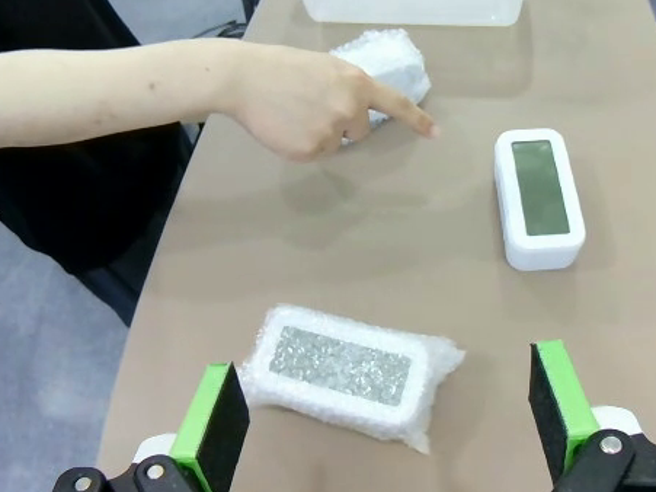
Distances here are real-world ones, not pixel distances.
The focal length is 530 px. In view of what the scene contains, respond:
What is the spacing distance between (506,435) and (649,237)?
0.807 ft

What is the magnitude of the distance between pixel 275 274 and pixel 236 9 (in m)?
2.081

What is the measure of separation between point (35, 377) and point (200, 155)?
140.2cm

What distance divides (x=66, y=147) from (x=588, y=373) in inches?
24.05

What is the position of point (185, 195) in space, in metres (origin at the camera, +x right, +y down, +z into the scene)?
(-0.165, -0.056, 0.596)

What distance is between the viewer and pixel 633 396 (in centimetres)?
39.6

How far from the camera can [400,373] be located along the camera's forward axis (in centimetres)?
40.0

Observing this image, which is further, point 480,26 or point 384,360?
point 480,26

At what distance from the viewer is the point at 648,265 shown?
45.0 cm

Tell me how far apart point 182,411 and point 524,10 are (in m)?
0.654

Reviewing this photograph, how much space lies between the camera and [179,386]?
1.599 ft

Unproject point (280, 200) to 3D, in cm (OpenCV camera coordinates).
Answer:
(-5.2, -4.9, 56.8)

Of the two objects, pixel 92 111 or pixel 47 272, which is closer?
pixel 92 111

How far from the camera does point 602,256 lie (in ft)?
1.522

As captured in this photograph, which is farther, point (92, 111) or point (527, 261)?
point (527, 261)

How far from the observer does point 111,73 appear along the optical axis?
376mm

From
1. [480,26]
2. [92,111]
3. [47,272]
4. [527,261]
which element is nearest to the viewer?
[92,111]

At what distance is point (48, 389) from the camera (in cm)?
155.5

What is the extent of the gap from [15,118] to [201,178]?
250 millimetres

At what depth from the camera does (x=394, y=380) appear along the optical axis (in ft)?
1.305

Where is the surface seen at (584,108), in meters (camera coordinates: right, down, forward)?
(0.297, -0.159, 0.552)

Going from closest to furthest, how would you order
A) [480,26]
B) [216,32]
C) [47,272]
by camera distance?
[480,26] < [47,272] < [216,32]

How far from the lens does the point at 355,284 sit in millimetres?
504
